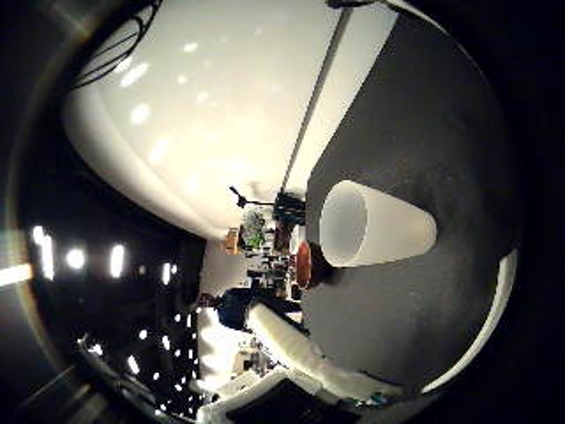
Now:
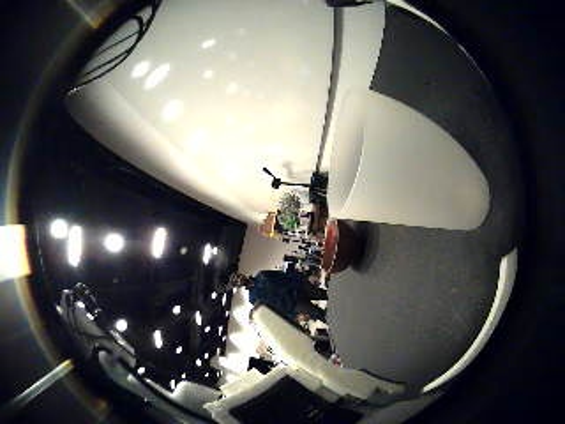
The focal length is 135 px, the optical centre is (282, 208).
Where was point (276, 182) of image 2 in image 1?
[241, 201]
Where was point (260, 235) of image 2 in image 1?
[220, 251]
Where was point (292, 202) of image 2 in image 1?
[256, 220]
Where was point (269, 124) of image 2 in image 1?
[240, 145]
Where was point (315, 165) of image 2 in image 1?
[280, 186]
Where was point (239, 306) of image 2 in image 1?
[206, 327]
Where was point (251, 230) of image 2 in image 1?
[211, 246]
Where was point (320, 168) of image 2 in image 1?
[285, 189]
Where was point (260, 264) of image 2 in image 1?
[222, 280]
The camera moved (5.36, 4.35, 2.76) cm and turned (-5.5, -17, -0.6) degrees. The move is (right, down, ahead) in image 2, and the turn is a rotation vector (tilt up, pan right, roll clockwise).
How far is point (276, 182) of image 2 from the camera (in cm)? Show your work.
In image 1: (241, 201)
Lens distortion: small
With the camera's turn undone = (241, 201) rotated by (5.5, 17, 0.6) degrees = (282, 188)
Shift in x = 282 − 276 = 6 px, too small to triangulate
Depth ≈ 118.3 cm
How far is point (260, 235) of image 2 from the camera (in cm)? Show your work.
In image 1: (220, 251)
Lens distortion: small
With the camera's turn undone = (220, 251) rotated by (5.5, 17, 0.6) degrees = (264, 234)
Shift in x = 264 − 260 = 4 px, too small to triangulate
Depth ≈ 687.0 cm
